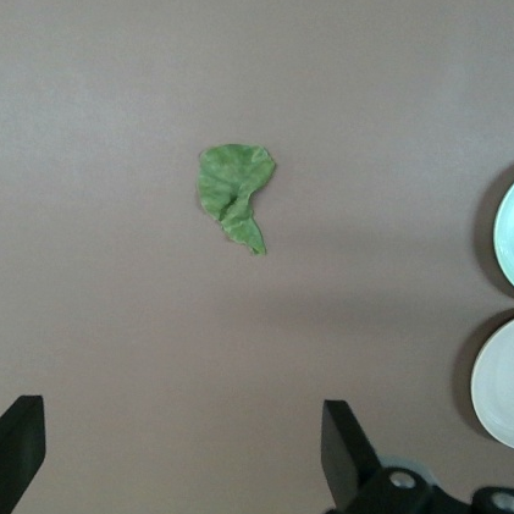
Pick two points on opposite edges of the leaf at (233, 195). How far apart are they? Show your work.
True span ≈ 11.8 cm
Edges: (229, 238), (239, 144)
Span in the image = √((239 − 229)² + (238 − 144)²) = 95 px
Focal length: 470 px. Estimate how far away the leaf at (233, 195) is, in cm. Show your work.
Depth = focal length × true span ÷ span in the image = 470 × 11.8 ÷ 95 = 58.4 cm
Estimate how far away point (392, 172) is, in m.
0.600
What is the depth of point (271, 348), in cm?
63.4
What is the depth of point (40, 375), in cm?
63.9
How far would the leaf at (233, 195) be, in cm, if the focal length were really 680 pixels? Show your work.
Depth = focal length × true span ÷ span in the image = 680 × 11.8 ÷ 95 = 84.5 cm
